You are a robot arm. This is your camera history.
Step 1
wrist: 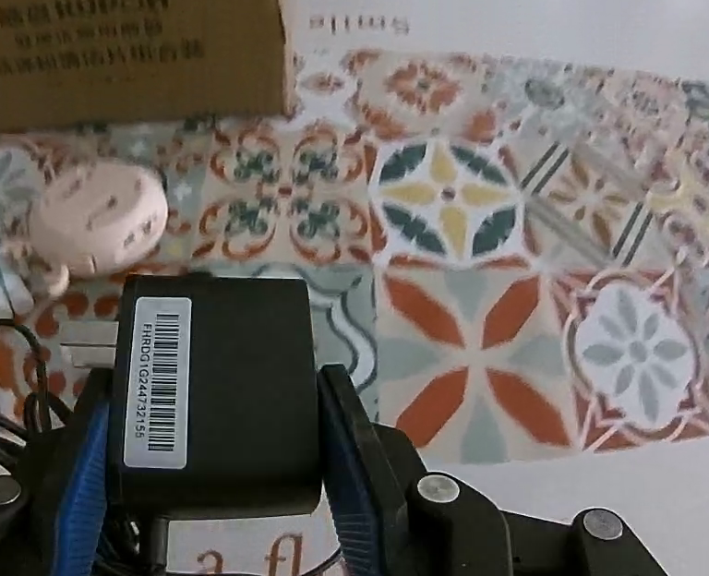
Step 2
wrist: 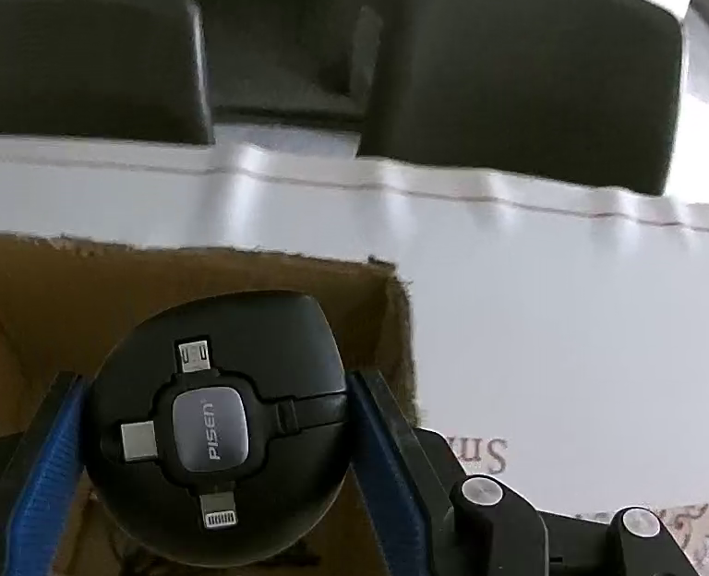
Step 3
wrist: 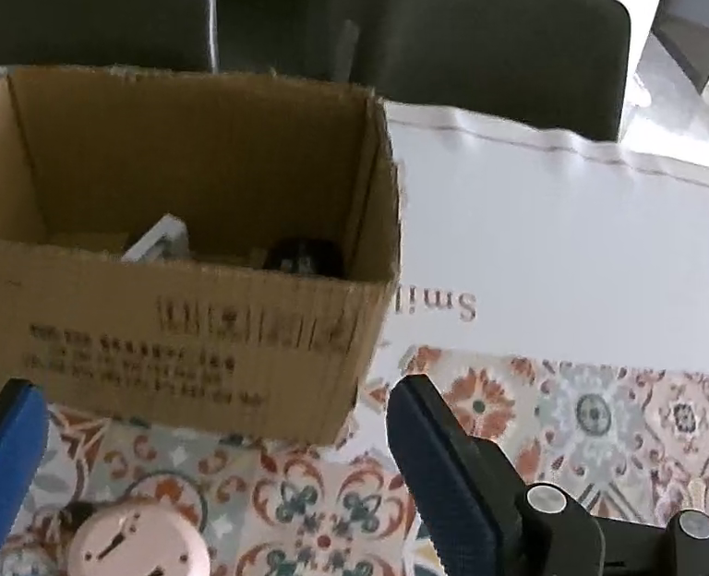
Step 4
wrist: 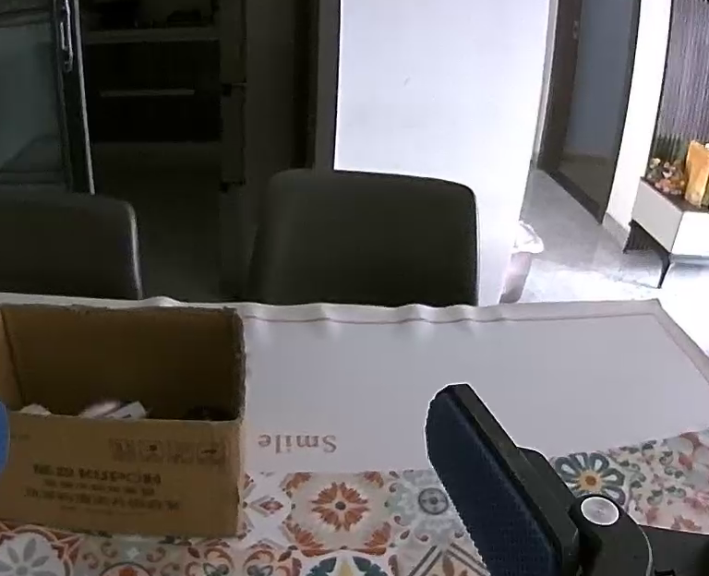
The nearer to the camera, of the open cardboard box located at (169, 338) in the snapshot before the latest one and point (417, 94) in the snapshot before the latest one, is the open cardboard box located at (169, 338) in the snapshot before the latest one.
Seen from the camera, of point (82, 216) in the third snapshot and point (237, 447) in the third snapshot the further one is point (82, 216) in the third snapshot.
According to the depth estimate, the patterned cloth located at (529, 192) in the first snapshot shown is 0.321 m from the camera.
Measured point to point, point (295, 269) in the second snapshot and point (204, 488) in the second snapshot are 0.151 m apart.
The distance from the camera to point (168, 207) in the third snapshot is 0.376 m.
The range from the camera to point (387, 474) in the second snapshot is 0.090 m.
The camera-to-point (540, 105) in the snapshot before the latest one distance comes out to 0.725 m.
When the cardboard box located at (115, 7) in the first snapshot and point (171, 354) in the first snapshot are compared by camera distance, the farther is the cardboard box located at (115, 7) in the first snapshot.
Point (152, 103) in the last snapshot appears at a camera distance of 3.086 m.
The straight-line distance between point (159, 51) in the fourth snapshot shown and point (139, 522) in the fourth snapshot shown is 3.120 m.
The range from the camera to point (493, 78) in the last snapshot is 1.504 m.
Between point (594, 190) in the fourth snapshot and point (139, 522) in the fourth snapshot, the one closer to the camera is point (139, 522) in the fourth snapshot.
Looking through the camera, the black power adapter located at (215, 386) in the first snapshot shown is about 0.108 m away.
